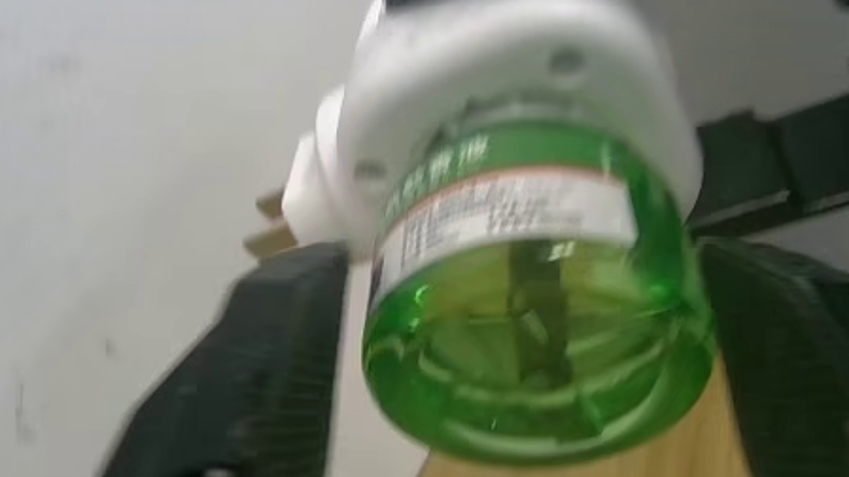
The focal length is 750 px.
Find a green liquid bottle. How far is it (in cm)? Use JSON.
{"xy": [517, 373], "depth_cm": 9.6}
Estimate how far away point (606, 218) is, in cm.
8.6
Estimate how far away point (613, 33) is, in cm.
9.6
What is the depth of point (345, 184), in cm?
11.2
